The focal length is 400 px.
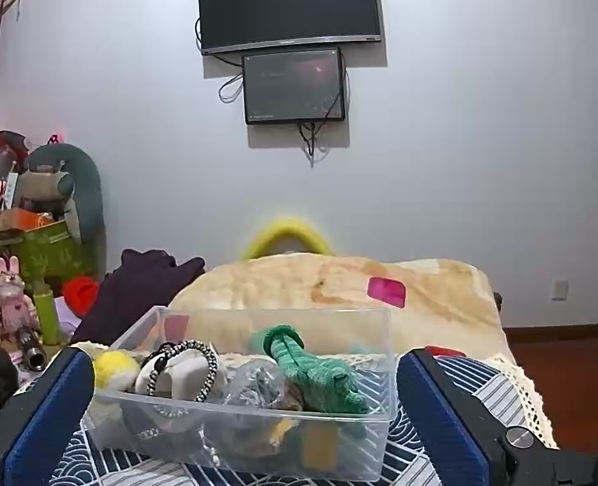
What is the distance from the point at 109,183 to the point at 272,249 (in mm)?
841

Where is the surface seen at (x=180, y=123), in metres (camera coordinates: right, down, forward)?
(-0.500, -0.519, 1.626)

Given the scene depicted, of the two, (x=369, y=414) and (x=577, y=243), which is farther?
(x=577, y=243)

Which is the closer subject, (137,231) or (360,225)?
(360,225)

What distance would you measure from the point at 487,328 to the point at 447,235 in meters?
0.90

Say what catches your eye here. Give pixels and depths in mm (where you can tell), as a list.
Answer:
- yellow plush ball [114, 366]: 284 mm
- black-and-white cord [182, 369]
- clear plastic bin [375, 457]
- dark garment [137, 285]: 873 mm
- folded beige blanket [339, 285]: 851 mm
- green knit sock [313, 369]: 253 mm

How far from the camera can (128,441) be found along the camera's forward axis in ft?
0.95

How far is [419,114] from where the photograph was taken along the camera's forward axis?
1.49 meters

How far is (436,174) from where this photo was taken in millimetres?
1538

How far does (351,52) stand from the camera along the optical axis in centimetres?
145.9

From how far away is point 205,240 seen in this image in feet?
5.75

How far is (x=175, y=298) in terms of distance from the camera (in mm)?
840

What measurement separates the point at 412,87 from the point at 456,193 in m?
0.45

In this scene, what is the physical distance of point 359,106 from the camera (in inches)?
59.60

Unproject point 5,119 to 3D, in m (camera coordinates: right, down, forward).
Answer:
(-1.604, -0.707, 1.719)

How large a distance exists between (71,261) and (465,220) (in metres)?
1.72

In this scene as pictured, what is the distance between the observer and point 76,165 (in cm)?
162.8

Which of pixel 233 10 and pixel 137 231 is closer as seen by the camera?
pixel 233 10
